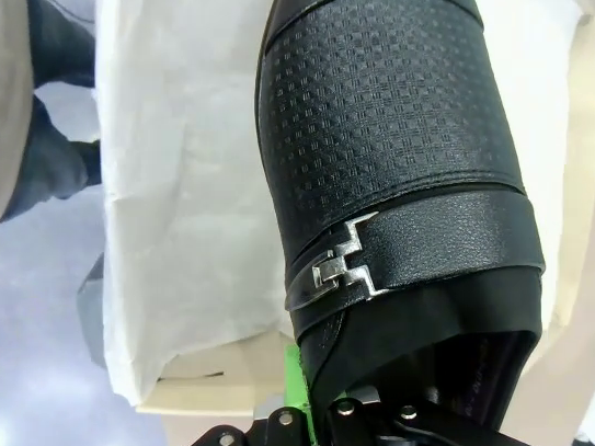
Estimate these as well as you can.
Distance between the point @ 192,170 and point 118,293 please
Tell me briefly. Close to 11.1 cm.
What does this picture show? A gripper holds a black loafer with a textured top and a decorated strap above an open box lined with white paper, with part of a person visible at the left.
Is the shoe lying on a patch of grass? No, it's over a paper-lined box.
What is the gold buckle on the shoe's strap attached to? The metal piece on the strap is silver, not gold.
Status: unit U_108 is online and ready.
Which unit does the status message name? U_108
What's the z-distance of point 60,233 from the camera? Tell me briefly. Maybe 118.9 cm.
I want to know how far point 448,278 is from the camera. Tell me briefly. Estimated at 9.3 cm.
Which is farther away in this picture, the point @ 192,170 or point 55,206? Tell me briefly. point 55,206
